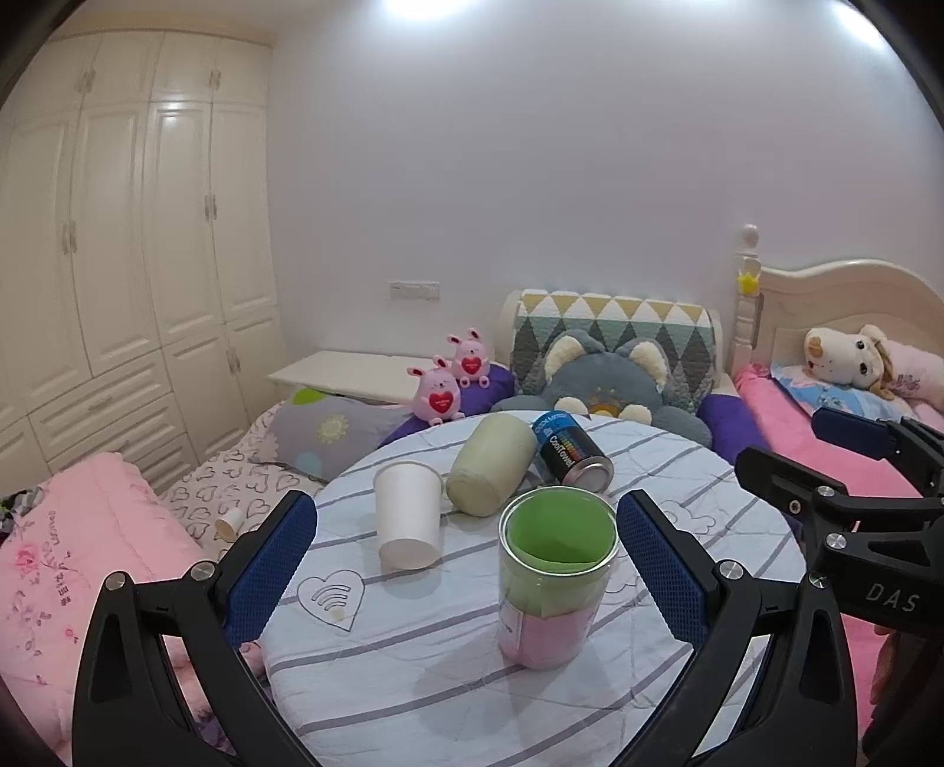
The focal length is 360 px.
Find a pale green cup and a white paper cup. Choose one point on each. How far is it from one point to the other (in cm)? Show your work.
Pale green cup: pixel (490, 464), depth ≈ 36.0 cm
White paper cup: pixel (409, 512), depth ≈ 30.3 cm
Offset in the image plane ≈ 8.1 cm
Depth offset = 36.0 - 30.3 = 5.7 cm
Straight-line distance = √(offset in the image plane² + depth offset²) = √(8.1² + 5.7²) = 9.9 cm
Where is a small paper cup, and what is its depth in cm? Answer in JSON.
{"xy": [229, 523], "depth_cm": 84.0}
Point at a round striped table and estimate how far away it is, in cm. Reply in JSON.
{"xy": [413, 679], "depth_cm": 19.6}
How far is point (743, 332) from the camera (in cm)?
96.3
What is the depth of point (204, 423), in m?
1.511
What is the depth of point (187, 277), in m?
1.318
